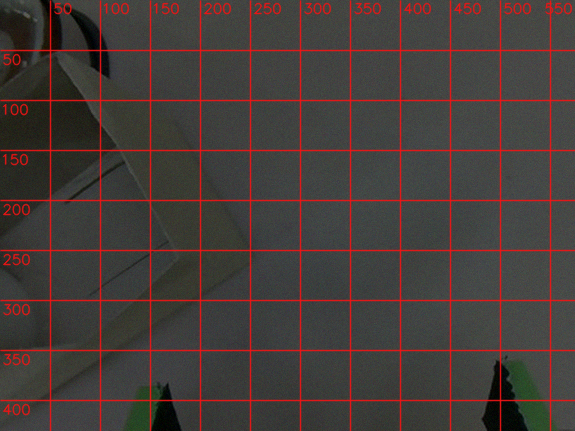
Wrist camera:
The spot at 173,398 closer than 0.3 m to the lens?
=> yes
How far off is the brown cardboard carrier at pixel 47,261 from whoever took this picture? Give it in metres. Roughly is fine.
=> 0.26 m
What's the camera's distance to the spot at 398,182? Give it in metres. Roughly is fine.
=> 0.23 m
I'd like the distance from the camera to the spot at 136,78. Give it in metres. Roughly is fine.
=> 0.26 m
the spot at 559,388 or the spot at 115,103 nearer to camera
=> the spot at 115,103
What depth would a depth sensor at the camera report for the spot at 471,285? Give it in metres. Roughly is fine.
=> 0.22 m
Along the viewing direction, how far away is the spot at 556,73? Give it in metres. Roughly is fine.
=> 0.23 m
